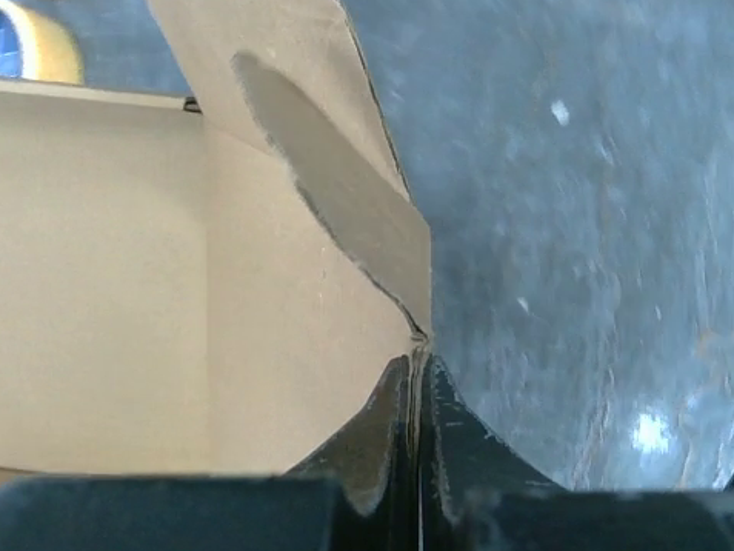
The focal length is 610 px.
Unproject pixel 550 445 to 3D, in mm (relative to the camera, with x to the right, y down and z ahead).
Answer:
(95, 88, 303)

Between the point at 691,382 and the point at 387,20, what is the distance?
0.255 meters

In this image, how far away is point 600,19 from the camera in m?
0.286

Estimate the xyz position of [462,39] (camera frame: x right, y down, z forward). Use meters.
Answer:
(0.052, -0.128, 0.326)

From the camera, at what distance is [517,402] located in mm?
312

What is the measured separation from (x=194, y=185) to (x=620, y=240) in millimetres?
228

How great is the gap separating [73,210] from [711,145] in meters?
0.324

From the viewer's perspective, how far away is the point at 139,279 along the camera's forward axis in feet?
1.175

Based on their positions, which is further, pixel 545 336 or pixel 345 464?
pixel 545 336

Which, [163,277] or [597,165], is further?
[163,277]

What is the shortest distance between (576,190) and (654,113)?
50 millimetres

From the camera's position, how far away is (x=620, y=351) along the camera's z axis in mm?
284

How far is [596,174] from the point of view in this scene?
289 millimetres

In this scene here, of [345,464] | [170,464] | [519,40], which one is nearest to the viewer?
[345,464]

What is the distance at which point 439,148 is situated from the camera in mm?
334

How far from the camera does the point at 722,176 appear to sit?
259mm

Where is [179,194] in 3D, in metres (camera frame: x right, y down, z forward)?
(-0.103, -0.044, 0.345)

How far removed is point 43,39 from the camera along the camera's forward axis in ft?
1.556

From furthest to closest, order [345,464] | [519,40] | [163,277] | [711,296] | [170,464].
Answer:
[170,464]
[163,277]
[519,40]
[711,296]
[345,464]

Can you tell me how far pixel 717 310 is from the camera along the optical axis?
26.0cm

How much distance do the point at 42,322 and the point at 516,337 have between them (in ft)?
0.862

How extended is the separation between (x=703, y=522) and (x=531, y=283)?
28.5 cm

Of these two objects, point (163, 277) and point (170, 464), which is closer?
point (163, 277)
